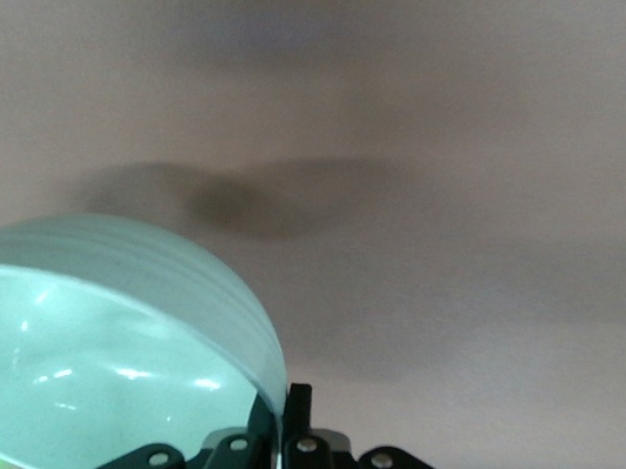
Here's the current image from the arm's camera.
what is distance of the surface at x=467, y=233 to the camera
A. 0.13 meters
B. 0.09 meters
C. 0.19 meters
C. 0.19 meters
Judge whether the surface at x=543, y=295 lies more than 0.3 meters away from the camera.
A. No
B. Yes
A. No
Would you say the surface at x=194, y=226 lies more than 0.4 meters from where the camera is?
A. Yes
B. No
B. No
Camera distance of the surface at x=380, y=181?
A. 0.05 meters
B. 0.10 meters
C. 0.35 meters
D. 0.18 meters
D. 0.18 meters
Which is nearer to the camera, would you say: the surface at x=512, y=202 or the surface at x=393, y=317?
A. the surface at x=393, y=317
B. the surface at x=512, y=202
B. the surface at x=512, y=202
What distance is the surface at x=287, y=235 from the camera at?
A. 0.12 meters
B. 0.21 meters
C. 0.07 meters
B. 0.21 meters
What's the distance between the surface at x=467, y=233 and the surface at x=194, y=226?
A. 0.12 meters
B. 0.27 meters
A. 0.12 meters
